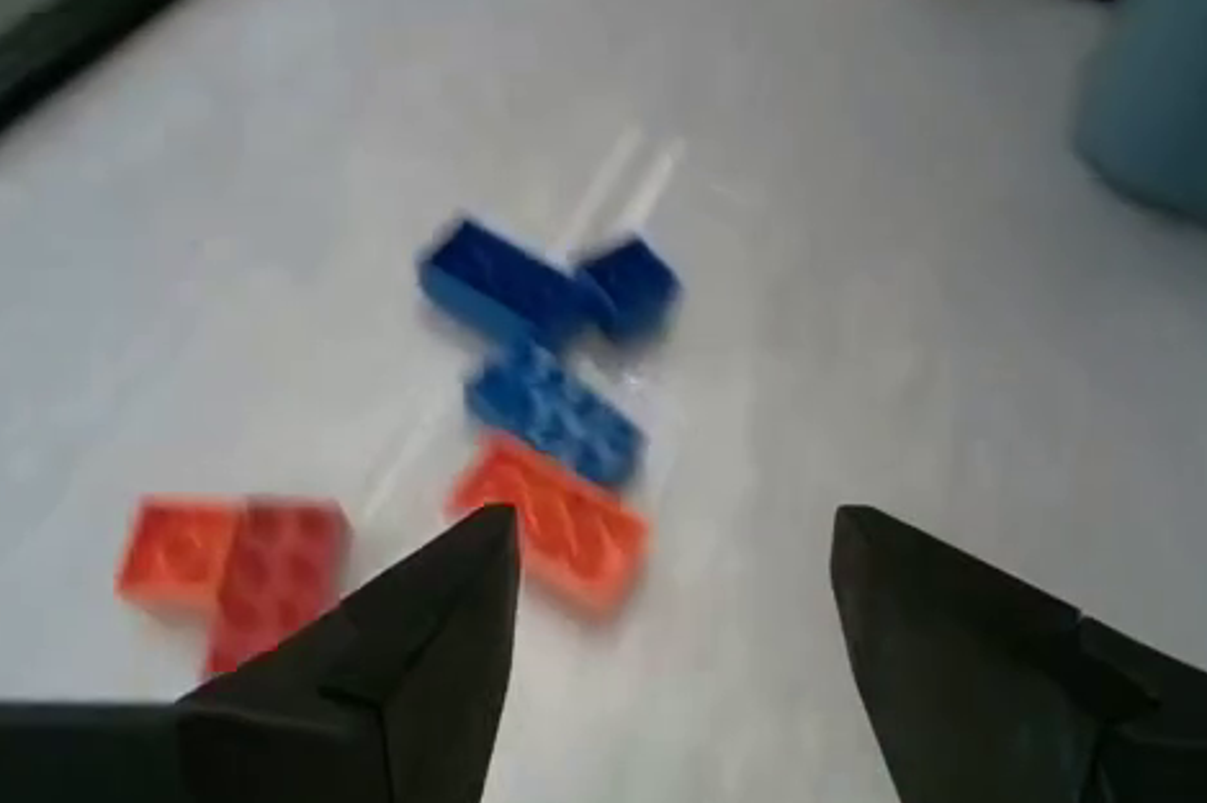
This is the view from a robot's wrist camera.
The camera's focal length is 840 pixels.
Q1. Suppose the image is mirrored top-to-bottom; is the small square blue block at pixel (626, 279) then positioned lower in it than the red block at pixel (276, 595)? Format: JSON
A1. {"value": "yes"}

Q2. Going from the top of the image toward the bottom, which do you get to later: the small square blue block at pixel (626, 279) or the red block at pixel (276, 595)? Format: JSON
A2. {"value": "the red block"}

Q3. From the camera's view, the space between the orange block at pixel (580, 526) and the red block at pixel (276, 595) lies on which side of the red block at pixel (276, 595), left or right? Format: JSON
A3. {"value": "right"}

Q4. The arm must reach the orange block at pixel (580, 526), starting from the red block at pixel (276, 595); which direction across the image is that, left or right? Format: JSON
A4. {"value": "right"}

